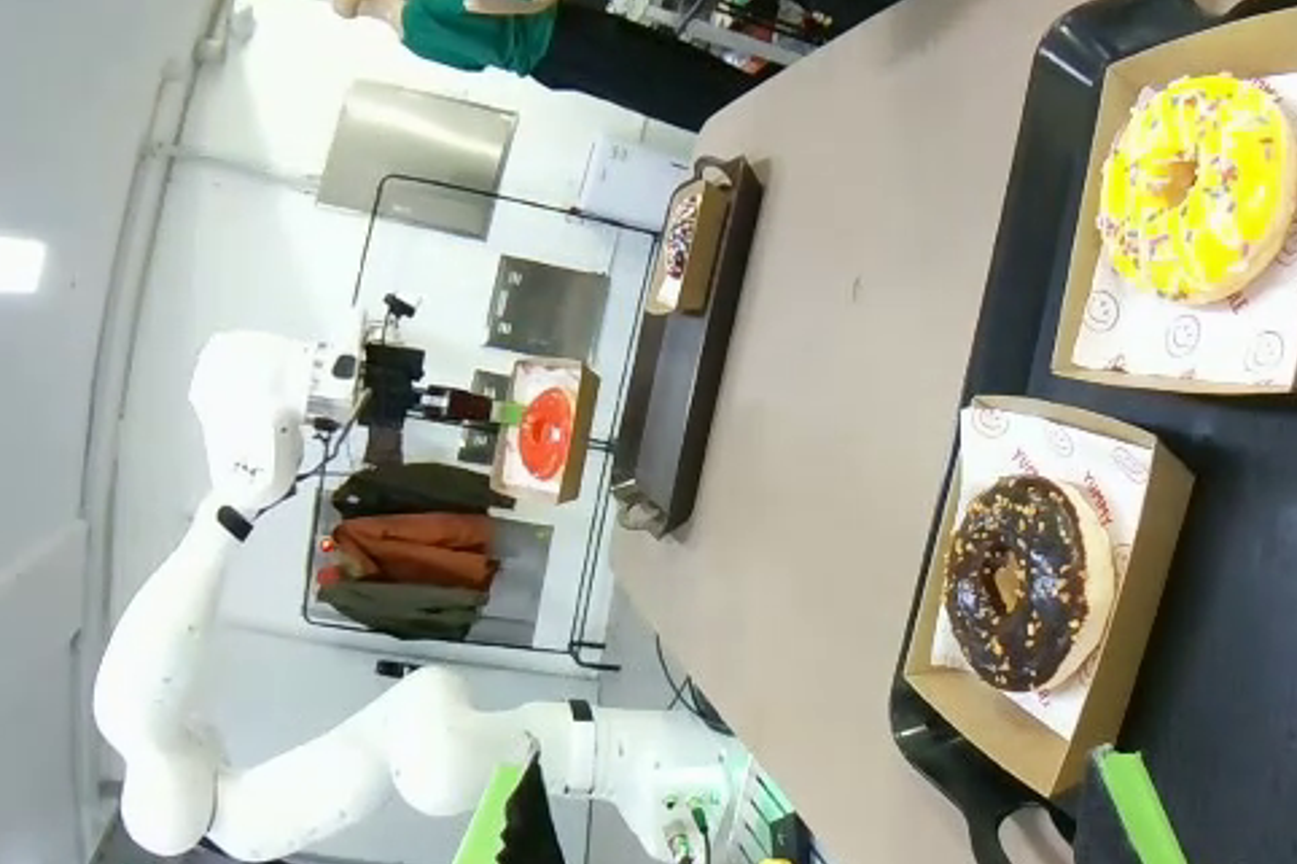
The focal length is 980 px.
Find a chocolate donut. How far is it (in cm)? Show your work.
Position in the image: (1026, 596)
Opposite edges: (1029, 477), (1029, 690)
Size in the image = 690 - 477 = 213 px
Real size ≈ 8.9 cm
Depth = focal length * real size / size in the image = 980 * 8.9 / 213 = 40.9 cm
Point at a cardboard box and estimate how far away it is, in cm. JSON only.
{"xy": [1290, 41], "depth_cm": 30.4}
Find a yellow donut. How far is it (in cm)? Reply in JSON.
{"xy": [1201, 170], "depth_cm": 32.0}
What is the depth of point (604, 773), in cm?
107.4
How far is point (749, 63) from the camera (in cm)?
313.1
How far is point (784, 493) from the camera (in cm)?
74.9
